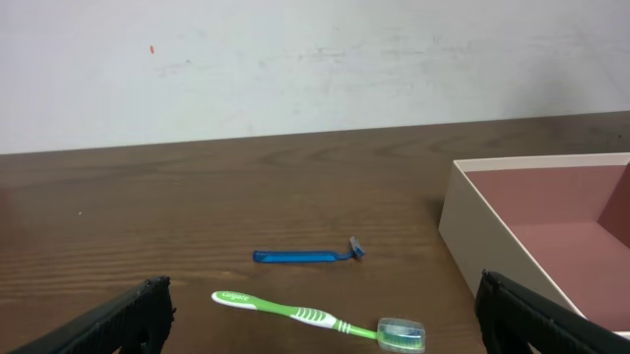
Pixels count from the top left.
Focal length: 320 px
<question>Which way should the end effector shift to line up with the toothbrush at pixel (x=399, y=334), left or right?</question>
<answer>right</answer>
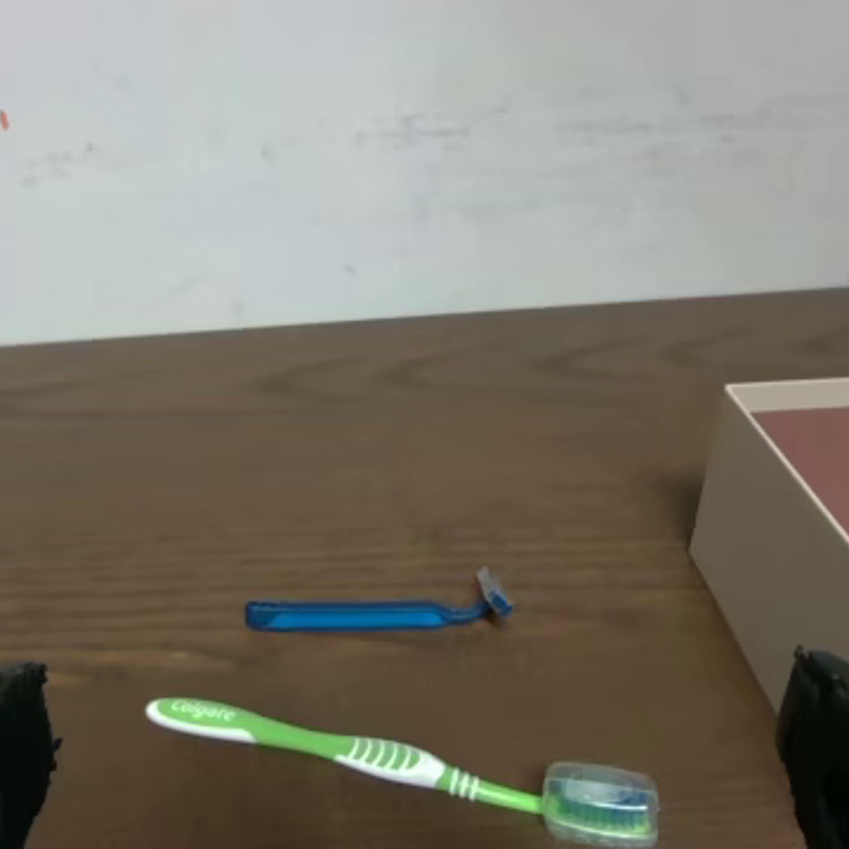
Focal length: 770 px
<question>Which way should the end effector shift to line up with the toothbrush at pixel (x=595, y=805), left or right?</question>
<answer>right</answer>
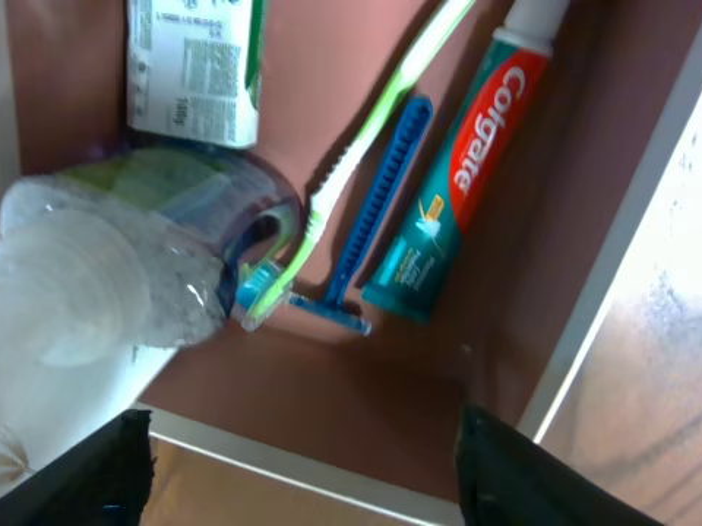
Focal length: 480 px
<question>Which way should the end effector shift to line up with the toothbrush at pixel (x=451, y=21), left or right?</question>
<answer>right</answer>
